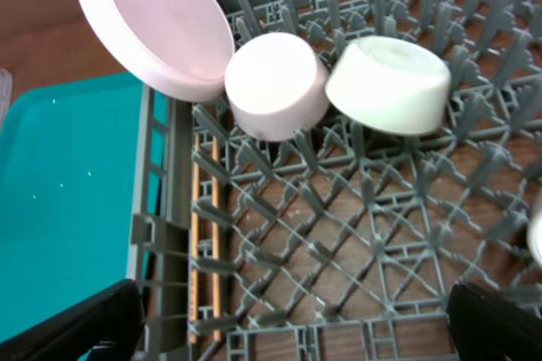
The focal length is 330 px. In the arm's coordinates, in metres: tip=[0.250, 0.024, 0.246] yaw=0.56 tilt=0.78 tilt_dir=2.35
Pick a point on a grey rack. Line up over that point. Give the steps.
Grey rack: pixel (529, 129)
Going straight down, the gripper lands at: (349, 293)
Gap right in the picture ≈ 0.193 m
Gap up in the picture ≈ 0.161 m
Picture right, in the arm's axes = (cos(yaw), sin(yaw)) = (cos(0.56), sin(0.56)) = (0.847, 0.531)
Picture up, in the arm's axes = (-sin(yaw), cos(yaw)) = (-0.531, 0.847)
Move = gap right × picture right + gap up × picture up = 0.193 × (0.847, 0.531) + 0.161 × (-0.531, 0.847) = (0.078, 0.239) m
Goal = tip + move = (0.250, 0.024) + (0.078, 0.239) = (0.328, 0.263) m
Length of the move = √(0.078² + 0.239²) = 0.251 m
Lined up to begin with (within 0.02 m)? 0.251 ≥ 0.02, so no
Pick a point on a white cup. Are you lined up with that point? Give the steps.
White cup: pixel (388, 84)
Going straight down, the gripper lands at: (349, 293)
Gap right in the picture ≈ 0.047 m
Gap up in the picture ≈ 0.170 m
Picture right, in the arm's axes = (cos(yaw), sin(yaw)) = (cos(0.56), sin(0.56)) = (0.847, 0.531)
Picture up, in the arm's axes = (-sin(yaw), cos(yaw)) = (-0.531, 0.847)
Move = gap right × picture right + gap up × picture up = 0.047 × (0.847, 0.531) + 0.170 × (-0.531, 0.847) = (-0.050, 0.169) m
Goal = tip + move = (0.250, 0.024) + (-0.050, 0.169) = (0.200, 0.193) m
Length of the move = √((-0.050)² + 0.169²) = 0.176 m
Lined up (within 0.02 m)? 0.176 ≥ 0.02, so no
